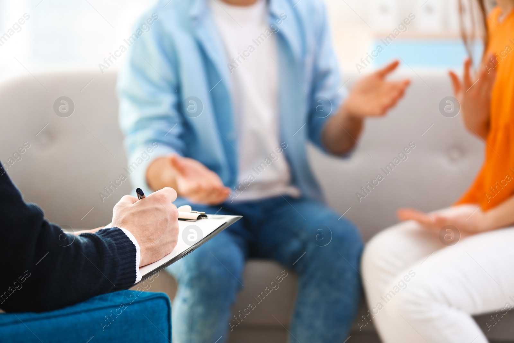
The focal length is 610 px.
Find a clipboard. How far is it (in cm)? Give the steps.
Position in the image: (190, 240)
Opposite edges: (134, 283), (240, 215)
Size in the image = √((240 - 134)² + (283 - 215)²) = 126 px
Actual size ≈ 20.1 cm
Distance from the camera = focal length × actual size / size in the image = 610 × 20.1 / 126 = 97.3 cm
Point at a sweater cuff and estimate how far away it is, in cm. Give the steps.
Position in the image: (122, 256)
Opposite edges: (114, 227), (130, 286)
Size in the image = √((130 - 114)² + (286 - 227)²) = 61 px
Actual size ≈ 9.4 cm
Distance from the camera = focal length × actual size / size in the image = 610 × 9.4 / 61 = 94.0 cm
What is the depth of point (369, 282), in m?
1.412
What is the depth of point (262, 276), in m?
1.441
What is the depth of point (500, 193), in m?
1.378
